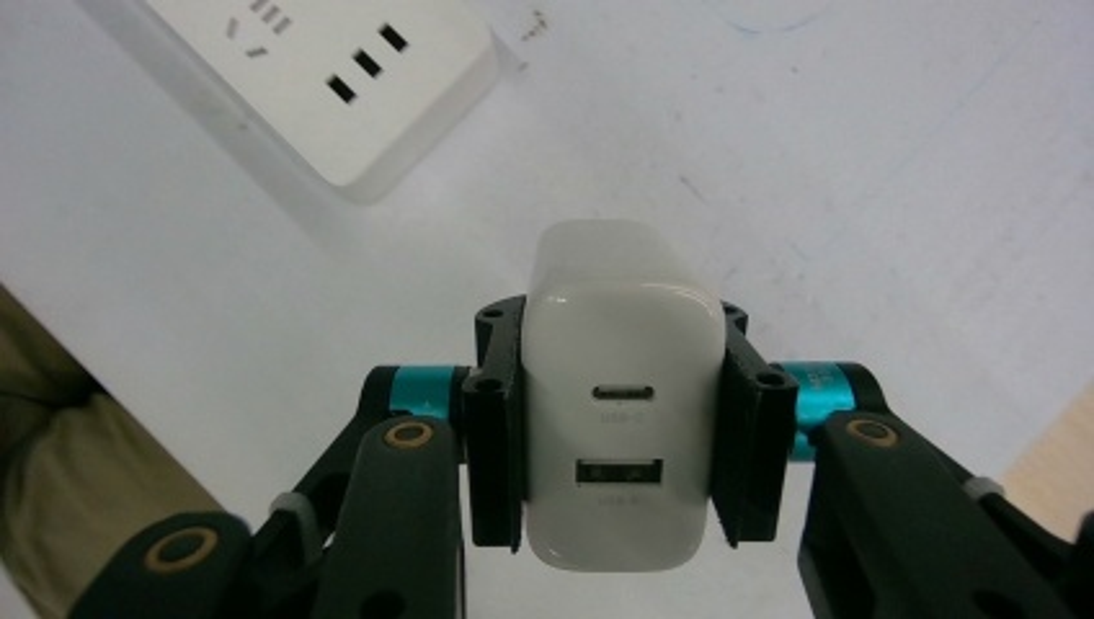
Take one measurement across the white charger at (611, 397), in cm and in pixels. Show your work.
True span ≈ 2.9 cm
Endpoints: (527, 397), (716, 397)
Span in the image = 716 − 527 = 189 px
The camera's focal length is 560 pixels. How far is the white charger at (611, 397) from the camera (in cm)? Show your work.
Distance from the camera = focal length × true span ÷ span in the image = 560 × 2.9 ÷ 189 = 8.6 cm
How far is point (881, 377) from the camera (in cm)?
23.5
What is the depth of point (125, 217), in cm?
24.0
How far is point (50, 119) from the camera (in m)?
0.242
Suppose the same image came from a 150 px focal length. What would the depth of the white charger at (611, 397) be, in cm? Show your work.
Distance from the camera = focal length × true span ÷ span in the image = 150 × 2.9 ÷ 189 = 2.3 cm
